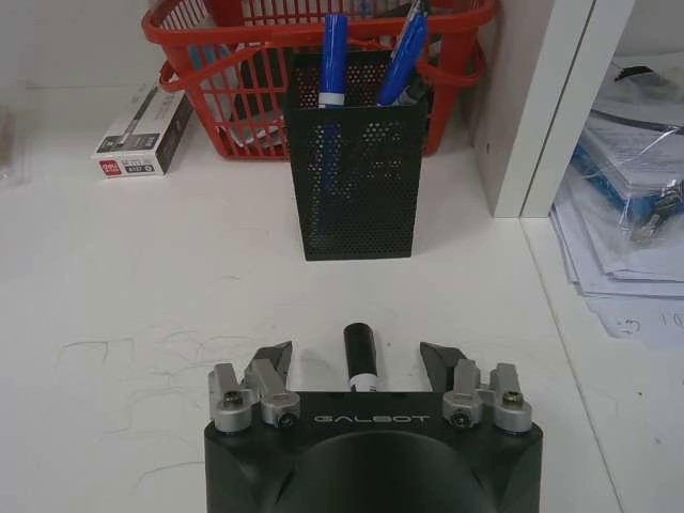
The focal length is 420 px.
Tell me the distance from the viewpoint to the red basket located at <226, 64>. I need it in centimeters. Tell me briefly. 28.3 centimetres, roughly.
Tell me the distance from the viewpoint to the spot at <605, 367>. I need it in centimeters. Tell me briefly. 22.3 centimetres, roughly.
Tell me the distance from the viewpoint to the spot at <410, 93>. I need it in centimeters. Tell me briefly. 20.3 centimetres, roughly.
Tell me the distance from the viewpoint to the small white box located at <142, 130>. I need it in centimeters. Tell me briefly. 37.6 centimetres, roughly.
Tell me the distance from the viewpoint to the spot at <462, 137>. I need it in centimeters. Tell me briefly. 37.8 centimetres, roughly.
